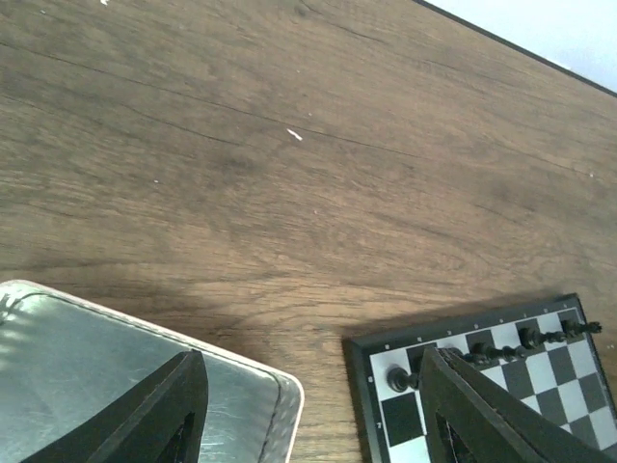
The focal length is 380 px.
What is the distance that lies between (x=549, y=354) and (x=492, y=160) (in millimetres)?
213

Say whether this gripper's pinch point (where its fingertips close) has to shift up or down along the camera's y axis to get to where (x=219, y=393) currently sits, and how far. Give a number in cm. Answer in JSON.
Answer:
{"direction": "down", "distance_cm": 6.9}

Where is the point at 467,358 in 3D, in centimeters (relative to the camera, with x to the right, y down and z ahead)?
(12.6, 10.1, 30.6)

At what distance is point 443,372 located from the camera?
78 millimetres

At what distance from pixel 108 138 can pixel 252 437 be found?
0.228m

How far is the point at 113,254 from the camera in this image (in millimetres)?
247

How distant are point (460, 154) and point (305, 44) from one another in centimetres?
20.0

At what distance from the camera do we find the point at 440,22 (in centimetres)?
46.8

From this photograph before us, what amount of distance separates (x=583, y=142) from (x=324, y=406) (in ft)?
1.682

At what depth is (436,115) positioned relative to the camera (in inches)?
16.31

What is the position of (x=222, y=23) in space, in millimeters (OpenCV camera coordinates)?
(-81, -189, 336)

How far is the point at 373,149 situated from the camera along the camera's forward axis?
36.3 centimetres

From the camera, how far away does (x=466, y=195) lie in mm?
396

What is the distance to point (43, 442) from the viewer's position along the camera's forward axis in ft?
0.669

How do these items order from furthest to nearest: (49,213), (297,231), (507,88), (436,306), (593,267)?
(507,88) > (593,267) > (436,306) > (297,231) > (49,213)

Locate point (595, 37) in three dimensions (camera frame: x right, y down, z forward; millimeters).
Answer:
(408, -285, 540)

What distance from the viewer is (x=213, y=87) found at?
0.313 m

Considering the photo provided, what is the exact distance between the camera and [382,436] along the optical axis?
0.267 meters

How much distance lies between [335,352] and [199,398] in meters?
0.210

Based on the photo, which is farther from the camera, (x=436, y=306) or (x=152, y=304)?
(x=436, y=306)

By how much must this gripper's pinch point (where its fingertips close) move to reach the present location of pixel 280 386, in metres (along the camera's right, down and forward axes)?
(-0.023, 0.069, 0.164)

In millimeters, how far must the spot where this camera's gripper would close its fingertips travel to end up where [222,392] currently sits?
176

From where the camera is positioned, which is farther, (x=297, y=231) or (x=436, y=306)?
(x=436, y=306)

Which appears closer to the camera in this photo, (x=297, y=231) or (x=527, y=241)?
(x=297, y=231)

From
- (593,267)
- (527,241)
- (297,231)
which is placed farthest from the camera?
(593,267)

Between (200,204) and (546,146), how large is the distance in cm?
44.4

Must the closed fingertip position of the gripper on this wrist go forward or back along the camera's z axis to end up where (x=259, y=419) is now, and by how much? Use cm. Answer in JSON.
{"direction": "forward", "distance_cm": 15.5}
